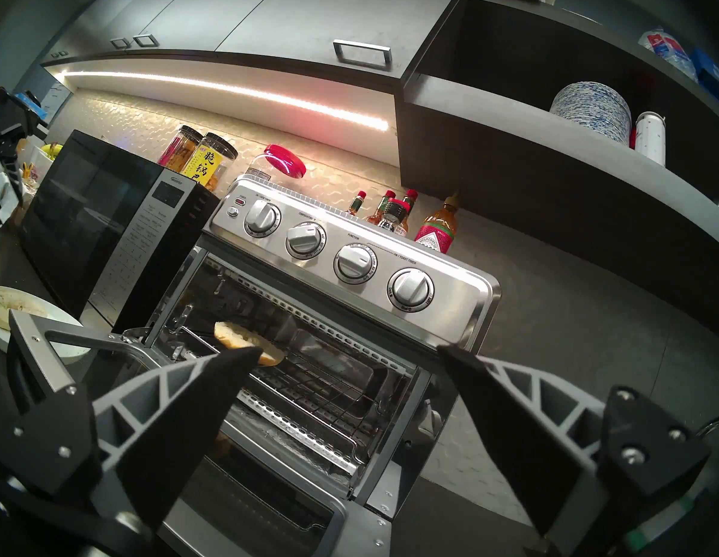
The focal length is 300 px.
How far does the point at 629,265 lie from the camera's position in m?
0.57

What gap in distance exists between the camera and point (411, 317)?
313 mm

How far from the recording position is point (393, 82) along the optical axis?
0.46 meters

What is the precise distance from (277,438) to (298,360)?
0.11m

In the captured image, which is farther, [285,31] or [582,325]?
[582,325]

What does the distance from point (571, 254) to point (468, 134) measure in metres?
0.42

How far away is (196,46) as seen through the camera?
589 millimetres

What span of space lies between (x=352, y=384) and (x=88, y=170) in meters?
0.65

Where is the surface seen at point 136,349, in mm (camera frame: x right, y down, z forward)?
(-287, 93, 338)

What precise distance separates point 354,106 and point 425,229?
0.30m

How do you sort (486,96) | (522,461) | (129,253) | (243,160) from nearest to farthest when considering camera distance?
(522,461)
(129,253)
(486,96)
(243,160)

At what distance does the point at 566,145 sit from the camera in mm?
420

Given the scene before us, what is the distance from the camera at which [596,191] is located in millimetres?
449

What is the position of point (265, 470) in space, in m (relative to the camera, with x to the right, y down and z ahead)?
(-0.105, 0.216, 0.304)

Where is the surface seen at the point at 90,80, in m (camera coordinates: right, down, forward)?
(-1.321, -0.976, 1.060)

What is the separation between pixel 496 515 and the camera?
1.793ft

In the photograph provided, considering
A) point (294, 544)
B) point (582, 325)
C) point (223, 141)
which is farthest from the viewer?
point (223, 141)

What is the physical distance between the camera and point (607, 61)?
495 millimetres

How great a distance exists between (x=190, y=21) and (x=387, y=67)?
638mm

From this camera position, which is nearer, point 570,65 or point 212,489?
point 212,489

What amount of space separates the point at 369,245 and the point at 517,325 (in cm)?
49.3

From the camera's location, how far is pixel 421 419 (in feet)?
0.99

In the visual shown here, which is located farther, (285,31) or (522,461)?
(285,31)
